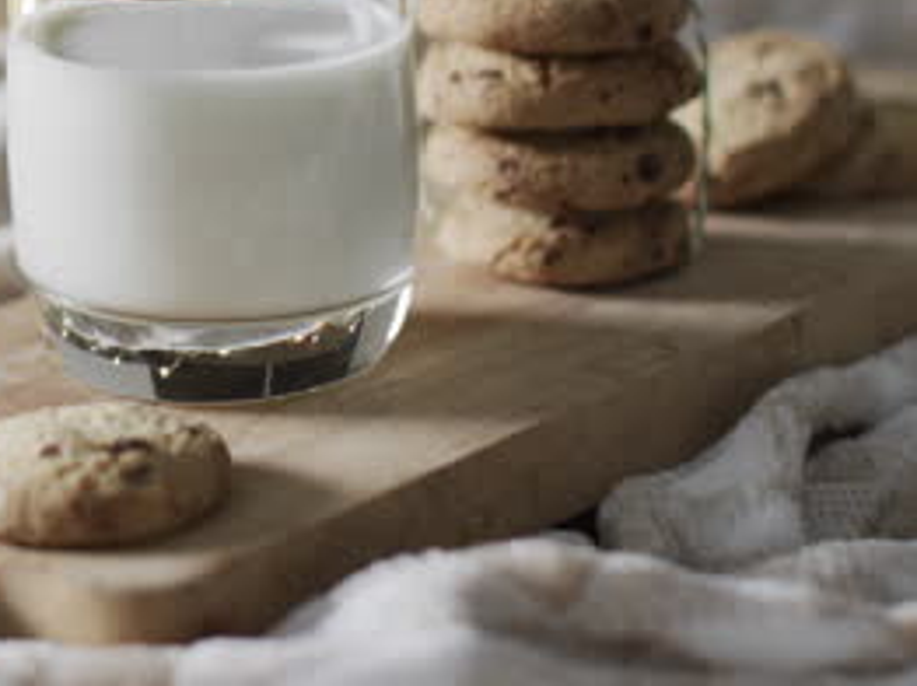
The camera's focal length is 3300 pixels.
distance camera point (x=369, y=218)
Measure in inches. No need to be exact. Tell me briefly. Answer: Roughly 26 in from the viewpoint.
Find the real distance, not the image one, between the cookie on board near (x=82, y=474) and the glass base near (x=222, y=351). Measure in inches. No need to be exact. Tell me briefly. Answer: ~3 in
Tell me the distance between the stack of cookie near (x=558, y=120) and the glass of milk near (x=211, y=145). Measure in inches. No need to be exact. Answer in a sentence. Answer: That's roughly 4 in.
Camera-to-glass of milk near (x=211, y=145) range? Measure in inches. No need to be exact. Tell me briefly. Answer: About 25 in from the camera.
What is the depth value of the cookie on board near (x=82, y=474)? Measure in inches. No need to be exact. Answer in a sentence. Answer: That's 24 in.
